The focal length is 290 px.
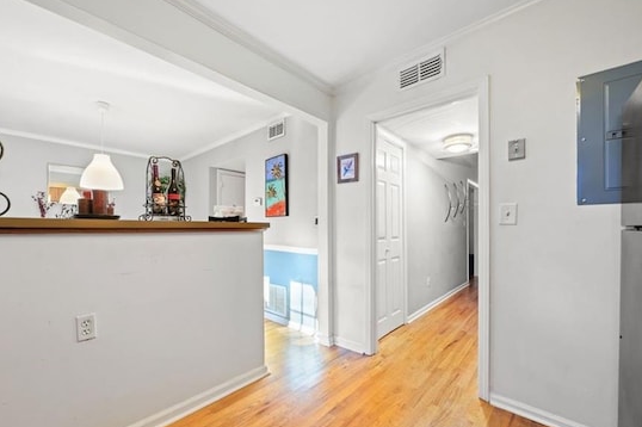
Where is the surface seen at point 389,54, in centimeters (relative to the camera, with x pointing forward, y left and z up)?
(222, -49, 117)

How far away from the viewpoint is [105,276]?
1.30 m

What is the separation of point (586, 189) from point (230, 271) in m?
2.01

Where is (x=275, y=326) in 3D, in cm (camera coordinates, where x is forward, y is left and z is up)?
(311, 52, -125)

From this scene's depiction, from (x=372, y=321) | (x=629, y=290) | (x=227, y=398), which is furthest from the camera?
(x=372, y=321)

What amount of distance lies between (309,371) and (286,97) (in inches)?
83.2

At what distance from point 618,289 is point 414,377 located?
125cm

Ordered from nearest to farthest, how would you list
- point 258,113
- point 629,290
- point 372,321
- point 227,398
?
point 629,290 < point 227,398 < point 372,321 < point 258,113

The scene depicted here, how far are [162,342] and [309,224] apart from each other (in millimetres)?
1813

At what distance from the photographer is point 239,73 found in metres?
1.95

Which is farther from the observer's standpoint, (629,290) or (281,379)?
(281,379)

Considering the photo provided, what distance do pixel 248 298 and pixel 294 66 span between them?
1.82 m

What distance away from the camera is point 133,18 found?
4.71 ft

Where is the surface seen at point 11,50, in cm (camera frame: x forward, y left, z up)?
(192, 222, 116)

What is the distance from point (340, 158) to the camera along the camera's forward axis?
2.63m

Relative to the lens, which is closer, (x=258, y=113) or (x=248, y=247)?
(x=248, y=247)

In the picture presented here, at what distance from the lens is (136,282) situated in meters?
1.41

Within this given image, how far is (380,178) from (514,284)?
145cm

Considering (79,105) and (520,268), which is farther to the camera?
(79,105)

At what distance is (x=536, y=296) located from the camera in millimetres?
1694

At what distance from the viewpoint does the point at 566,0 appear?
1668mm

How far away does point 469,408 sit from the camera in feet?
5.72

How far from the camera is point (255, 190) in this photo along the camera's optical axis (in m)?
3.66
